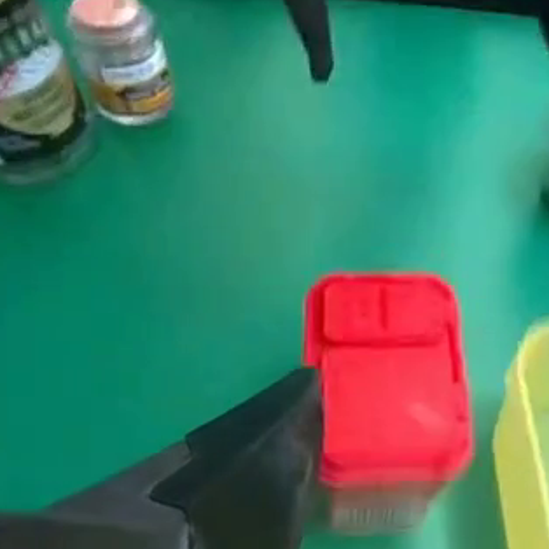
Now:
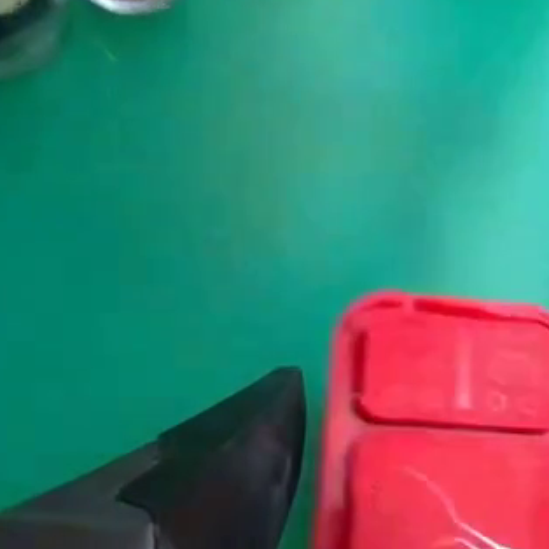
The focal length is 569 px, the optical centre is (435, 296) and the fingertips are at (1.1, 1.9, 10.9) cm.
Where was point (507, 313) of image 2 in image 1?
[408, 279]
